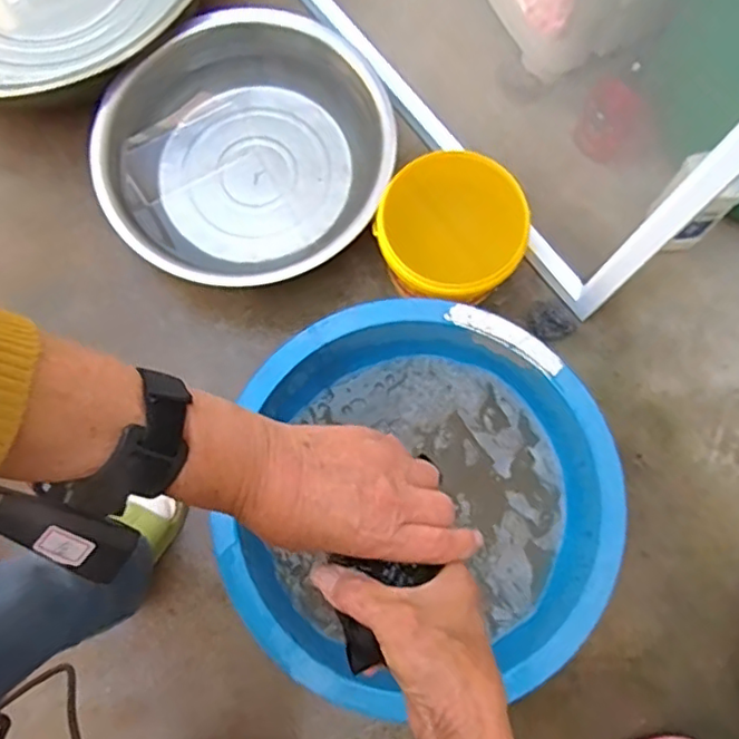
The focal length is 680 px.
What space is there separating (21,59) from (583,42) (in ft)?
3.228

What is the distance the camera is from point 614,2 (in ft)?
3.459

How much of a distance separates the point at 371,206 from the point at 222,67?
39.3 centimetres

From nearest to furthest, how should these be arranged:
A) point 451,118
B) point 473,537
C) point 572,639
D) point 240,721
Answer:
1. point 473,537
2. point 572,639
3. point 240,721
4. point 451,118

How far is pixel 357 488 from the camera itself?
350mm

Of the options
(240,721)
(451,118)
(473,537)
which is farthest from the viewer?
(451,118)

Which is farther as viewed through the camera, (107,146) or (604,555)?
(107,146)

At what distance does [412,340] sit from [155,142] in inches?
22.28

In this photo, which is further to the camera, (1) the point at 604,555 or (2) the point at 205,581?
(2) the point at 205,581

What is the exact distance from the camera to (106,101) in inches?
43.34

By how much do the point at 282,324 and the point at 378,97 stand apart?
404 millimetres

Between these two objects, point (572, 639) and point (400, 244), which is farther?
point (400, 244)

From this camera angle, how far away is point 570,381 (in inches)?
39.00

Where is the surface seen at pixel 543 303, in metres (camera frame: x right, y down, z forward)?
(0.293, -0.111, 1.149)

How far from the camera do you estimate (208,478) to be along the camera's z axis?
1.054 feet

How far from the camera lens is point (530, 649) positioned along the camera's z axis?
0.931 metres

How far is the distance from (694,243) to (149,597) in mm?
1072

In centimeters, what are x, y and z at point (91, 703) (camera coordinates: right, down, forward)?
(-41.2, 49.6, 100.6)

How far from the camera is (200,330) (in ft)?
3.859

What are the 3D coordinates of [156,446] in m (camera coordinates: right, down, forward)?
(-0.096, 0.034, 0.304)

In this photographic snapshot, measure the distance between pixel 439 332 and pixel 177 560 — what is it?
0.550 meters

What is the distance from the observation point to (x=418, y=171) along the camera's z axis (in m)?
1.028

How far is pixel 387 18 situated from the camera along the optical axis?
131.2 centimetres
